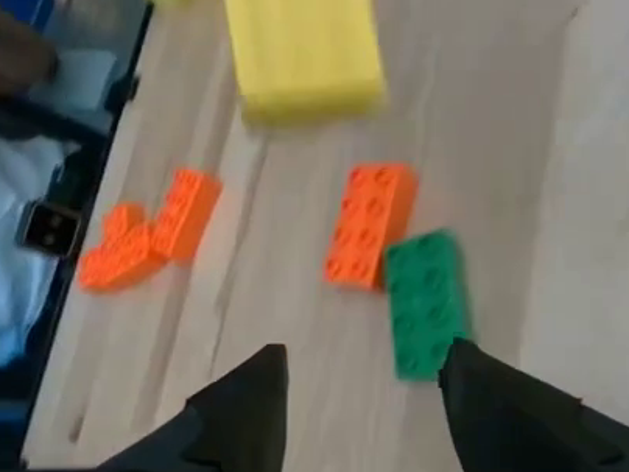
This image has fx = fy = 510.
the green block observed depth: 0.22 m
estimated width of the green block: 0.03 m
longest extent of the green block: 0.06 m
